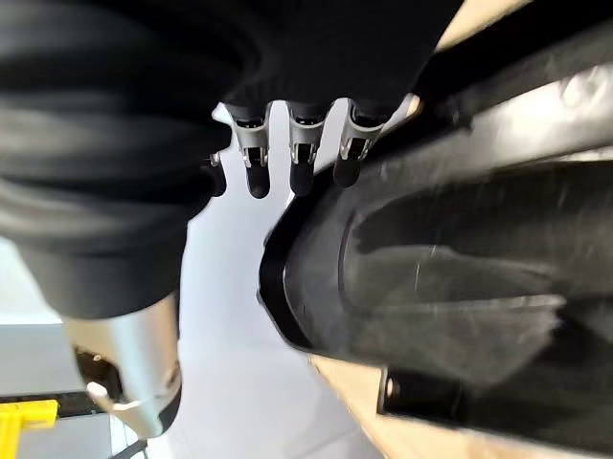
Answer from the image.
Am I right that the spot at (127, 301) is closer to the camera than the spot at (486, 424), or not?
A) Yes
B) No
A) Yes
Am I right that the spot at (450, 118) is closer to the camera than the spot at (569, 419), or not?
A) No
B) Yes
A) No
Am I right that the spot at (544, 282) is closer to the camera than the spot at (129, 397), or not?
A) No
B) Yes
A) No
